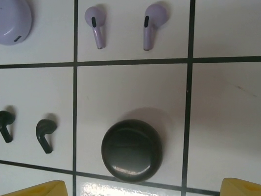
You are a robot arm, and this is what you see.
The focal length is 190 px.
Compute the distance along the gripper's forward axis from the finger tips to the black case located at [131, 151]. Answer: 4.9 centimeters
